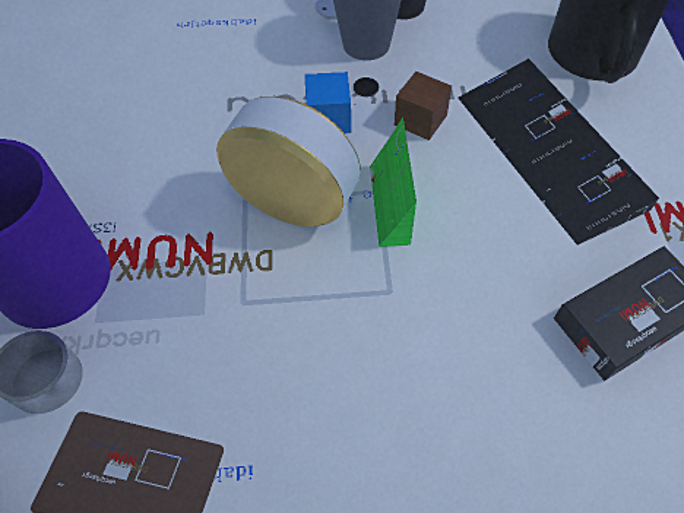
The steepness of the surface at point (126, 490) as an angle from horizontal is 0°.
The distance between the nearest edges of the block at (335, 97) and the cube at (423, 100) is 3.2 centimeters.
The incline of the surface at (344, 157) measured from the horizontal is 61°.
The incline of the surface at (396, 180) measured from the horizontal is 66°.
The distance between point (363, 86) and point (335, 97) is 5.4 centimeters.
